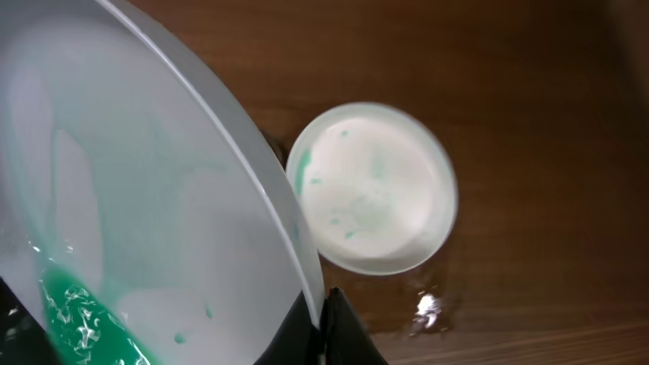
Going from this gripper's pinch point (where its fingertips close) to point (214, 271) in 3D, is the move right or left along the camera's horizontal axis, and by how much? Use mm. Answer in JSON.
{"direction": "left", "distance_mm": 40}

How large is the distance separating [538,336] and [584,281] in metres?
0.101

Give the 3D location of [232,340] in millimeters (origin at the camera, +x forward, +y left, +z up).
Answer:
(133, 36, -65)

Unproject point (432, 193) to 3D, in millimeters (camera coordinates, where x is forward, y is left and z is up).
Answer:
(371, -125, -13)

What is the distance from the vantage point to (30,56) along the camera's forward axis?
118mm

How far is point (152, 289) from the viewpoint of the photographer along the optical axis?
147 millimetres

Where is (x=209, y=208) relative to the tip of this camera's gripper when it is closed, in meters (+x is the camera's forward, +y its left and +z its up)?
(0.017, 0.038, 0.026)

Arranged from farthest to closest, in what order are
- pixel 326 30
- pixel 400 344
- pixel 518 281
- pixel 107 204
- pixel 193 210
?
pixel 326 30 > pixel 518 281 > pixel 400 344 > pixel 107 204 > pixel 193 210

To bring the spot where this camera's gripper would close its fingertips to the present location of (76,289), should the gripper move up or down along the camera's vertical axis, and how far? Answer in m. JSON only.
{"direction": "down", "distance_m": 0.023}

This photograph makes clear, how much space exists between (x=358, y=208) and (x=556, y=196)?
0.918ft

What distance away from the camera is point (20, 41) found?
115 millimetres

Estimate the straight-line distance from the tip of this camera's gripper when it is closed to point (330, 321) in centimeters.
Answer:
2.3

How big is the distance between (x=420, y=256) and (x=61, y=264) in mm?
292

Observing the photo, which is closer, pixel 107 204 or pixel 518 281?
pixel 107 204

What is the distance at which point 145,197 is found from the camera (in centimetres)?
12.5

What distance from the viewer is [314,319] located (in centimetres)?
7.3

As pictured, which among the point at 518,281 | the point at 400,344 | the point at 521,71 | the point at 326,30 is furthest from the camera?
the point at 521,71

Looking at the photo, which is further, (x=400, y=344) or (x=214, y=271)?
(x=400, y=344)

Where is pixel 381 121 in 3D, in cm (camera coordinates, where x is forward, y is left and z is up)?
(38.1, -7.0, 7.0)

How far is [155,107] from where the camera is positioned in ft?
0.334

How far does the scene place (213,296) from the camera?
5.08 inches

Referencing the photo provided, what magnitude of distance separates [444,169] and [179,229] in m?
0.315

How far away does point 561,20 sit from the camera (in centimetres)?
54.8

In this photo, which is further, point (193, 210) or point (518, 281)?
point (518, 281)

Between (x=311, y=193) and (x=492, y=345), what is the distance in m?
0.250

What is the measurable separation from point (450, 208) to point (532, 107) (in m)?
0.243

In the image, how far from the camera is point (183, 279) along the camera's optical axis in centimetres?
13.4
